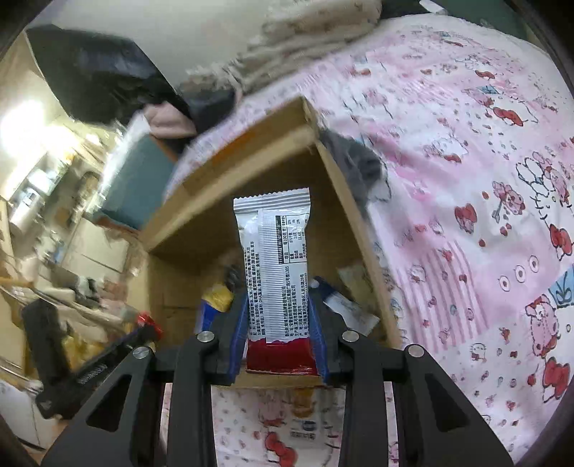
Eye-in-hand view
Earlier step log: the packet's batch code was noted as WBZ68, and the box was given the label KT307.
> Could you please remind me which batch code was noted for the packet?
Batch code WBZ68
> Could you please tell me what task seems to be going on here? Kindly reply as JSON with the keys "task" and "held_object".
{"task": "moving a packet into or out of an open cardboard box", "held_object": "white and red printed packet"}
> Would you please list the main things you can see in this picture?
Gripper fingers, printed packet, cardboard box, patterned bedding
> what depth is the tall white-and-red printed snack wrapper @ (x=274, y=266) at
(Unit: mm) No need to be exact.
120
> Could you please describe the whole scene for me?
A gripper with dark fingers holds a white and red printed packet in front of an open cardboard box with several items inside. The box rests on white and pink bedding covered in cartoon-like printed figures. The area to the left is cluttered and blurry.
